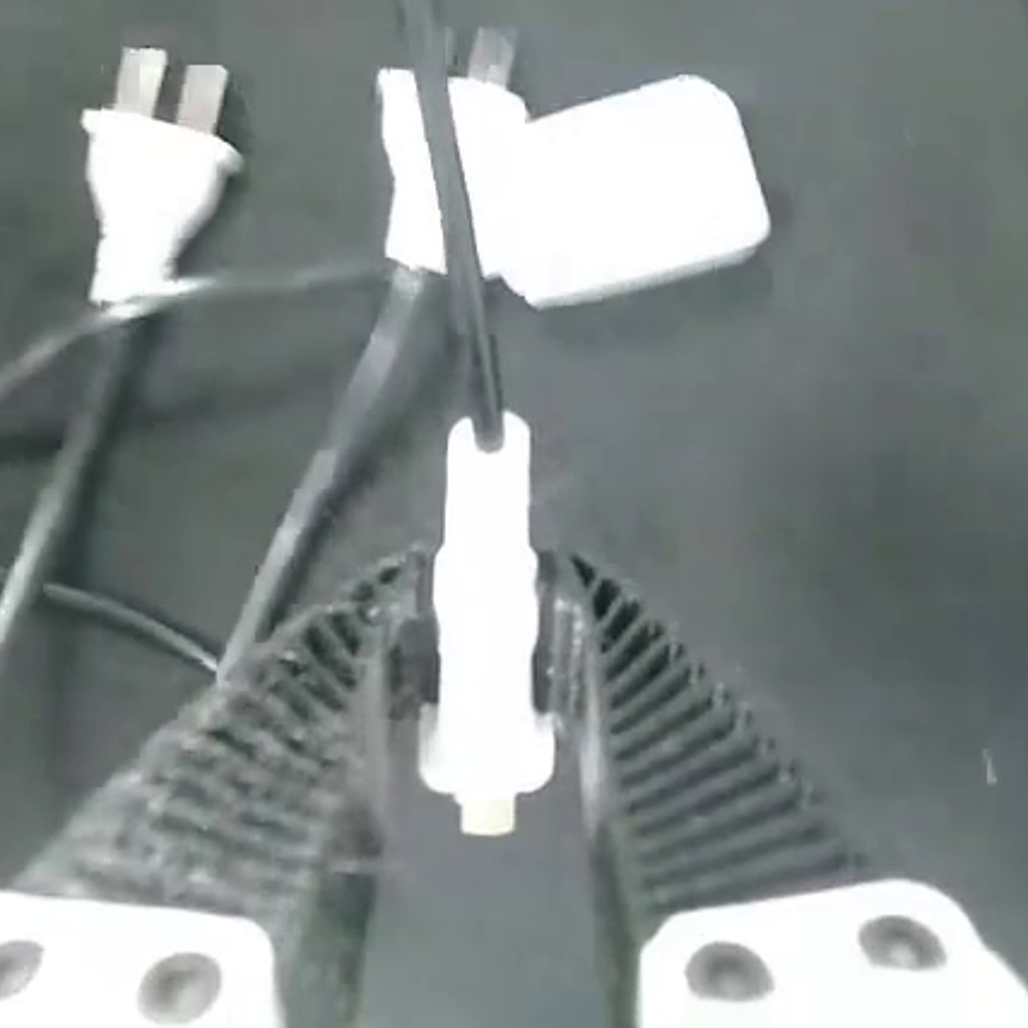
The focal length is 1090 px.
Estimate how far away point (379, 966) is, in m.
0.22
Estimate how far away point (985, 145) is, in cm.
22.4
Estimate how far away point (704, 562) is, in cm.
22.1
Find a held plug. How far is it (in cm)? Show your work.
Location: (485, 504)
Edges: (487, 451), (487, 834)
Span in the image = 834 - 451 = 383 px
True span ≈ 4.4 cm
Depth = focal length · true span / span in the image = 1090 · 4.4 / 383 = 12.5 cm
